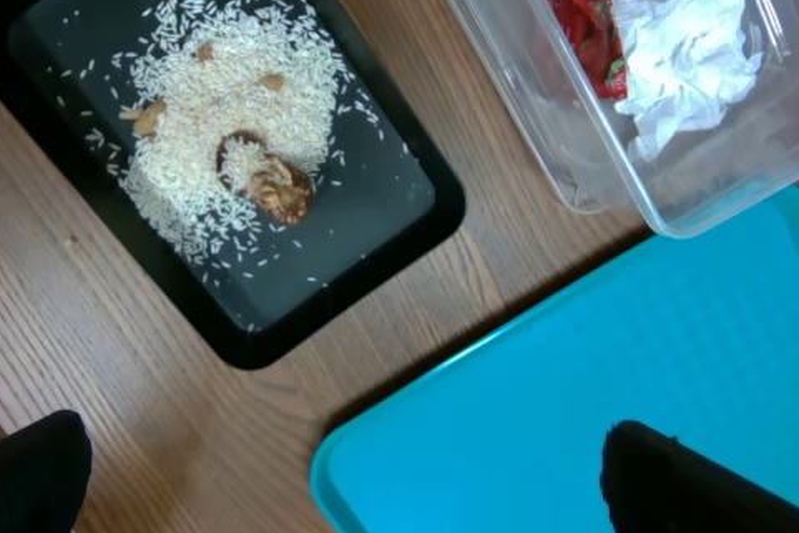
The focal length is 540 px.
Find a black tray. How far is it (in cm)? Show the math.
Position in the image: (45, 14)
Endpoints: (93, 206), (336, 1)
Span in the image = sqrt((336 - 93)^2 + (206 - 1)^2) = 318 px
Real span ≈ 19.9 cm
Depth = focal length * real span / span in the image = 540 * 19.9 / 318 = 33.8 cm
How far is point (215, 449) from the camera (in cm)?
39.4
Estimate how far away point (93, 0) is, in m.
0.321
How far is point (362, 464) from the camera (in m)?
0.405
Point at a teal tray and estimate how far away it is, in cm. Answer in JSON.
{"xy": [703, 341], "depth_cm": 40.6}
